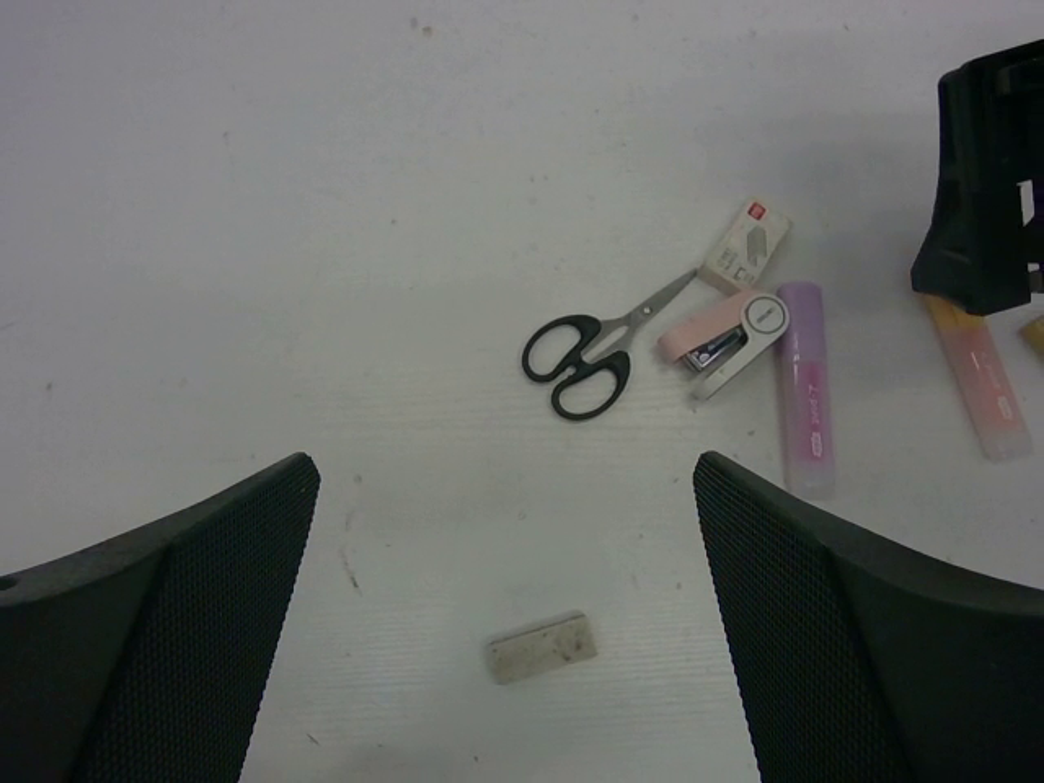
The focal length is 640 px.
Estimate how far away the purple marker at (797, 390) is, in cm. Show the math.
Physical span ~ 2.5 cm
Endpoints: (779, 392), (828, 389)
Span in the image = sqrt((828 - 779)**2 + (392 - 389)**2) = 49 px
Depth = focal length * physical span / span in the image = 640 * 2.5 / 49 = 32.7 cm
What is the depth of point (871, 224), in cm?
37.3
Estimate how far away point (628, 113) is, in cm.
39.0
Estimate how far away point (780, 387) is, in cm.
35.6
